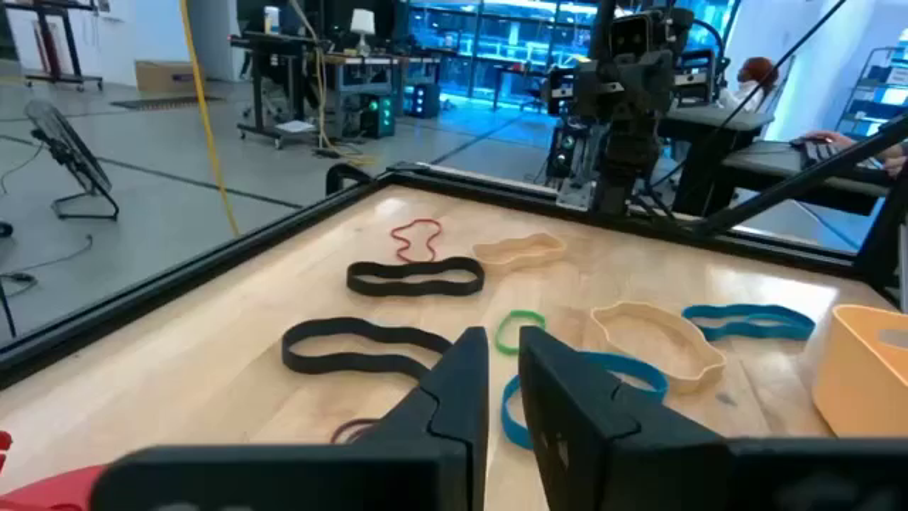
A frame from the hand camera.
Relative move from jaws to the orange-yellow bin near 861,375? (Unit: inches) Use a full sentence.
The three-part move needed to put the fingertips on the orange-yellow bin is 10.6 in right, 5.0 in down and 6.9 in forward.
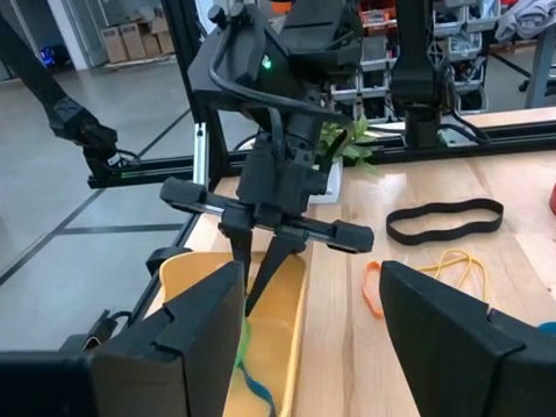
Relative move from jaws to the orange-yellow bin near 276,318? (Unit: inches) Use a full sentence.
The three-part move needed to put the fingertips on the orange-yellow bin near 276,318 is 0.4 in left, 7.1 in down and 8.8 in forward.
